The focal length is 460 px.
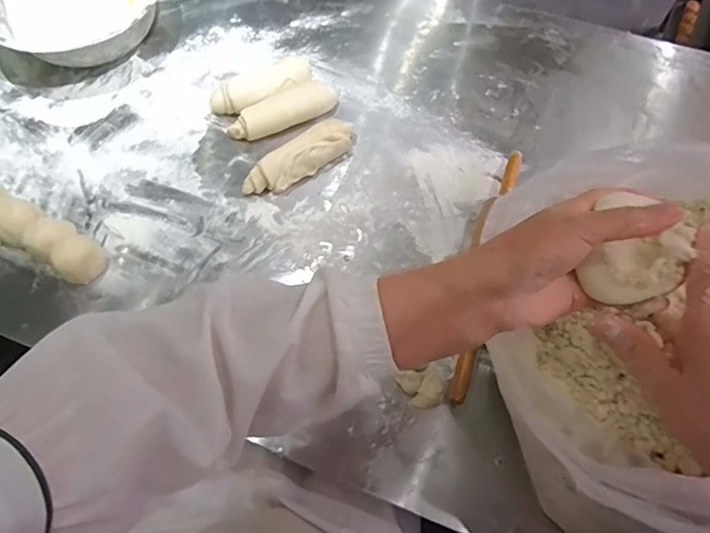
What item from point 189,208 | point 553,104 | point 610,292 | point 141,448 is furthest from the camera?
point 553,104

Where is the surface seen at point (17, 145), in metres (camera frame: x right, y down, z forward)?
(-0.501, -0.180, 0.689)

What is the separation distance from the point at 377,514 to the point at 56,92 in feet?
2.50

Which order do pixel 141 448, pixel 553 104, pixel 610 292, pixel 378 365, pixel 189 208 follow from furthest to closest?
1. pixel 553 104
2. pixel 189 208
3. pixel 610 292
4. pixel 378 365
5. pixel 141 448

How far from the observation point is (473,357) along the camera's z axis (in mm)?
506

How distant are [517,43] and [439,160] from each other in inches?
10.42

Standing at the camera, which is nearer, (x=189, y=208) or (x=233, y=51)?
(x=189, y=208)

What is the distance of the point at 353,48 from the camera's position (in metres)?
0.76

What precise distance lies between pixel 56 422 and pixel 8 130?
66.3 cm

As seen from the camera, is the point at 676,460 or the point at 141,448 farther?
the point at 676,460

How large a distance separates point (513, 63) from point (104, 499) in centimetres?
75.7

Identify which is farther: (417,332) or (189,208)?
(189,208)

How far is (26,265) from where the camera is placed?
1.962 ft

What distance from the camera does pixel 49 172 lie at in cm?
66.2

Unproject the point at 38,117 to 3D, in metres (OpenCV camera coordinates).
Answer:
(-0.479, -0.226, 0.704)

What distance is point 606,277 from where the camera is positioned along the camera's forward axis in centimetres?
31.6

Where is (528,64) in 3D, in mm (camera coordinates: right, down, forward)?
(272, -316, 728)

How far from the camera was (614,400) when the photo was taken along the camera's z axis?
347 millimetres

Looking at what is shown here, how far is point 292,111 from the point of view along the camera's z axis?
667 mm

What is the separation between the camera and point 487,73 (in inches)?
28.16

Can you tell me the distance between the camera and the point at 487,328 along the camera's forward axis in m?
0.29

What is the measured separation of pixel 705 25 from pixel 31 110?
68.13 inches

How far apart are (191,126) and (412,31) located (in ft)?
1.26
